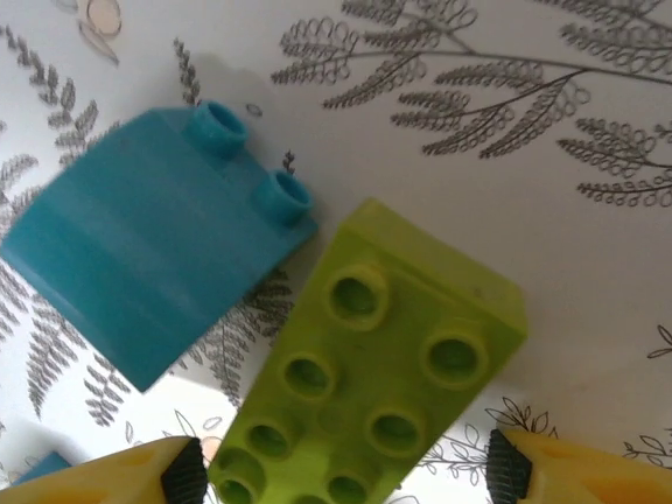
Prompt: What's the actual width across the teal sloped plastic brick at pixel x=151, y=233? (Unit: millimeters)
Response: Close to 39 millimeters.

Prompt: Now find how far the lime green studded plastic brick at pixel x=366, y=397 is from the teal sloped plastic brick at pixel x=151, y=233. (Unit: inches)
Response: The distance is about 1.6 inches.

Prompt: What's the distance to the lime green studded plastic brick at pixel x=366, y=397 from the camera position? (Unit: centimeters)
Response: Somewhere near 7.4 centimeters.

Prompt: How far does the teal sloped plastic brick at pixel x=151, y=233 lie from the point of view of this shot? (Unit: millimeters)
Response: Maybe 66 millimeters.

